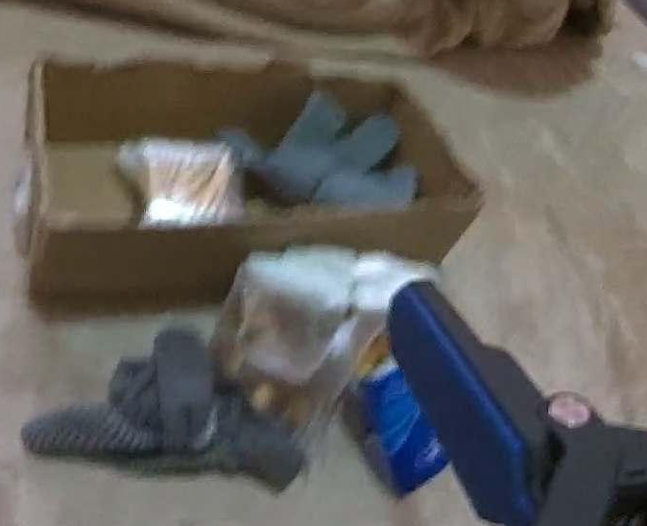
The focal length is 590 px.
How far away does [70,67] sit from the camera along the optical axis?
0.968ft

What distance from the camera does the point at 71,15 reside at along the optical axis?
434mm

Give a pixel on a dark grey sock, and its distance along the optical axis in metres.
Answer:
(158, 409), 0.242 metres

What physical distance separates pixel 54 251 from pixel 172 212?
0.072 metres

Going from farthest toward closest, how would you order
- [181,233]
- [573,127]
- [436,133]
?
[573,127] > [436,133] > [181,233]

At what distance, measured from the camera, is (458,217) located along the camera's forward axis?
347mm

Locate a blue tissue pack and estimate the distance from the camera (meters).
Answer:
(402, 434), 0.290 meters

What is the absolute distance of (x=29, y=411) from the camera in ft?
0.798

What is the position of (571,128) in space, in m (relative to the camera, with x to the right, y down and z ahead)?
(0.295, -0.135, 0.632)

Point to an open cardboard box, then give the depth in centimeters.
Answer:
(235, 251), 27.8 centimeters

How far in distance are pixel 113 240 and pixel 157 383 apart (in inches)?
2.60

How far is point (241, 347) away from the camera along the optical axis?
0.263 m

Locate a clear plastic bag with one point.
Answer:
(280, 360)

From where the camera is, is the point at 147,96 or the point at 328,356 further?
the point at 147,96

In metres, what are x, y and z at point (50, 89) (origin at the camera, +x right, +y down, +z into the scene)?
(-0.154, -0.097, 0.299)

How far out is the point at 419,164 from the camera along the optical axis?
402 millimetres

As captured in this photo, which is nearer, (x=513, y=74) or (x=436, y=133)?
(x=436, y=133)

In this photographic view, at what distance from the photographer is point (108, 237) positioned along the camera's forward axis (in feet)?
0.793

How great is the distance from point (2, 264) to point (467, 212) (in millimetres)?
265

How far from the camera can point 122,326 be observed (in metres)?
0.287

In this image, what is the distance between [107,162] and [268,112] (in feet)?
0.364
